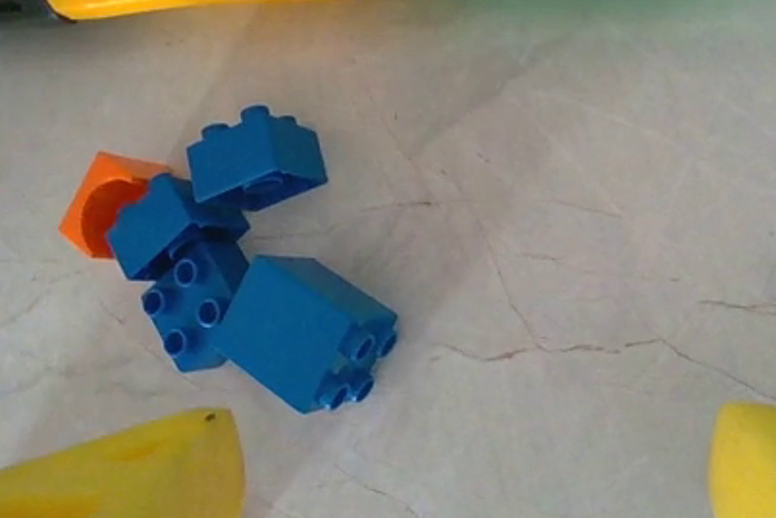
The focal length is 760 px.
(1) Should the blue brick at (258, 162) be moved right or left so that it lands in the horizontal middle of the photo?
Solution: right
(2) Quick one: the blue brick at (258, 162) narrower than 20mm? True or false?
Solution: false
